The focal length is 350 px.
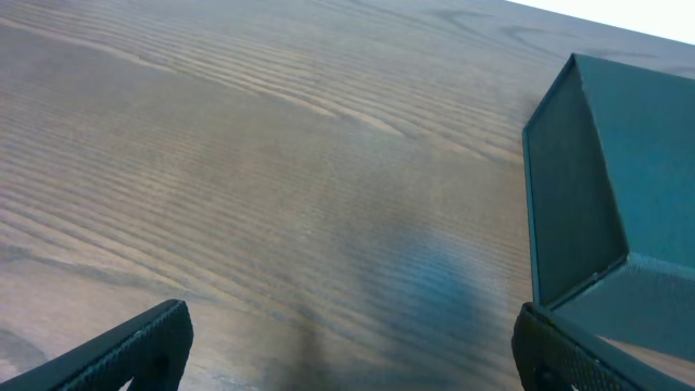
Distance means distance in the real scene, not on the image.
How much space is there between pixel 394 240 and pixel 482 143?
0.136 metres

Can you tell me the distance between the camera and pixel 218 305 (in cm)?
20.5

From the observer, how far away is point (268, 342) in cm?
19.6

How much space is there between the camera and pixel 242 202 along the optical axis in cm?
24.9

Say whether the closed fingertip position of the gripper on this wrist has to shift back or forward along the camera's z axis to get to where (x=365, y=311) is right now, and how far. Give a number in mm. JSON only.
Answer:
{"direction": "forward", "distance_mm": 117}

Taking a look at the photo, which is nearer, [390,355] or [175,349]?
[175,349]

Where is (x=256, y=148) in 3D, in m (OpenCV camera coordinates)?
(-0.075, -0.038, 0.282)

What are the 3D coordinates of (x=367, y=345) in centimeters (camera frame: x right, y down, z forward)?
(1.0, 8.5, 20.0)

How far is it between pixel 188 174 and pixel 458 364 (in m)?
0.221

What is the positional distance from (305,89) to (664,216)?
27.7cm

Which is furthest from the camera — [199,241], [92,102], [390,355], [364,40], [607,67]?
[364,40]

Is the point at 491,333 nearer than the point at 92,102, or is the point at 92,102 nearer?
the point at 491,333

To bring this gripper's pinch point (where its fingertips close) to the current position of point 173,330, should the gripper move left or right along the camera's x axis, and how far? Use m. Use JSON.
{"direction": "left", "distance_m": 0.043}

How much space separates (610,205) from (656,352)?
111 millimetres

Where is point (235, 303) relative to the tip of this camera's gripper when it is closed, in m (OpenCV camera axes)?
(-0.067, 0.029, 0.111)

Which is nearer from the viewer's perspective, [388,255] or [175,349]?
[175,349]

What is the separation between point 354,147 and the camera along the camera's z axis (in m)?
0.294

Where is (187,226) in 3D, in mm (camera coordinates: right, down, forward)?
(-108, 20, 233)

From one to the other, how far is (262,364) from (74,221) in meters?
0.156

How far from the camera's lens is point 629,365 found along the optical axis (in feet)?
0.202

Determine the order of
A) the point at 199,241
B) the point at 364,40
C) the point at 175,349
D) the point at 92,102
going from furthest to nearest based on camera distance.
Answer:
the point at 364,40, the point at 92,102, the point at 199,241, the point at 175,349

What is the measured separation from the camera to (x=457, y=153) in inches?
11.92

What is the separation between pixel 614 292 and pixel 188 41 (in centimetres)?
40.9

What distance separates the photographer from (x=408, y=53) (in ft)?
1.286

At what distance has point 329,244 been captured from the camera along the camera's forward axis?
23.7cm

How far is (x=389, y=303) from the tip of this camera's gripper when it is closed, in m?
0.128

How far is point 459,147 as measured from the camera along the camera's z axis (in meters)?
0.308
